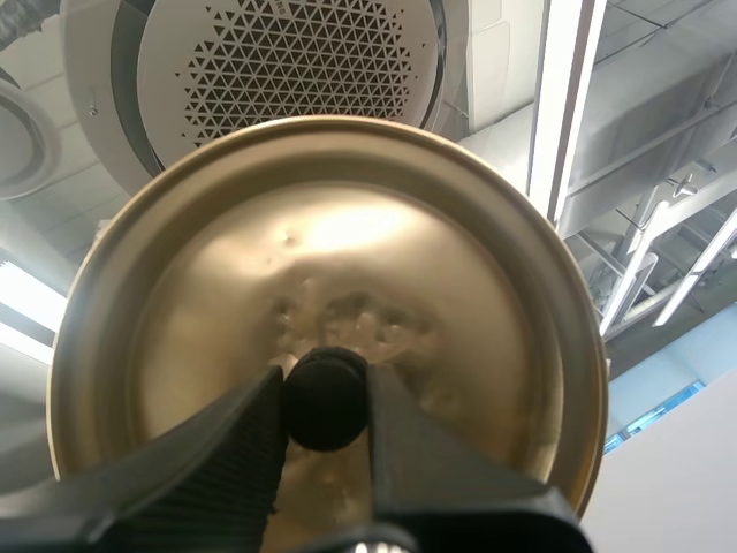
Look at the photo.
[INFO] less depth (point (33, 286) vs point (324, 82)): Point (324, 82)
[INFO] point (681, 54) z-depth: 2.91 m
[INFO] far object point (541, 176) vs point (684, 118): Point (684, 118)
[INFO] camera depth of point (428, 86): 1.46 m
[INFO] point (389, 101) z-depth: 1.43 m
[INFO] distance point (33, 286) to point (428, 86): 1.61 m
